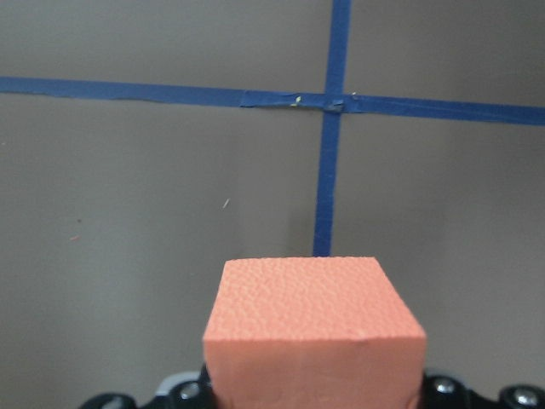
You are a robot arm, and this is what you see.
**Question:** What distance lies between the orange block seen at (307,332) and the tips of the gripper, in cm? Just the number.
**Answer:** 5.8

